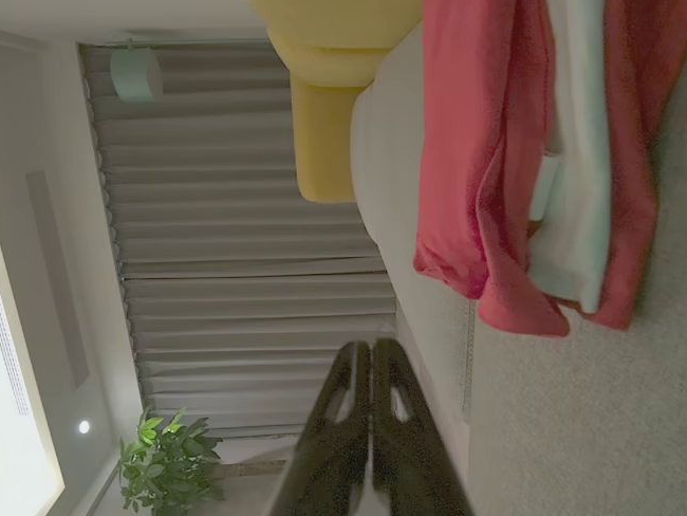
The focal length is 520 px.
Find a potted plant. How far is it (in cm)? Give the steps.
Position in the image: (170, 459)
Opposite edges: (121, 481), (211, 473)
Size in pixels = √((211 − 121)² + (481 − 473)²) = 90 px
Real size ≈ 56.8 cm
Depth = focal length × real size ÷ size in pixels = 520 × 56.8 ÷ 90 = 328.2 cm
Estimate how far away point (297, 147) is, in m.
2.79
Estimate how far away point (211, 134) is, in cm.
347.3
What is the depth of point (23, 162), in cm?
304.8
